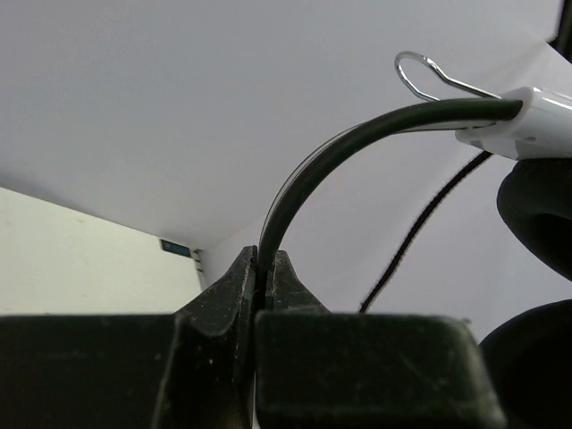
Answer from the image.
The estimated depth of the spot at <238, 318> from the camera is 7.9 cm.
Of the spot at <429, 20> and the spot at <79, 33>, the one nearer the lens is the spot at <79, 33>.
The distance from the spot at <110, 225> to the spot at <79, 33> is 40.8 cm.
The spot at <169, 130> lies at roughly 60.0 cm from the camera.
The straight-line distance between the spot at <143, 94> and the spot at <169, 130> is 8.4 cm.
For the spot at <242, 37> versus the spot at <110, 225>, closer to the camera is the spot at <242, 37>.
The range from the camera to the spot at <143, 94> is 52.7 cm.
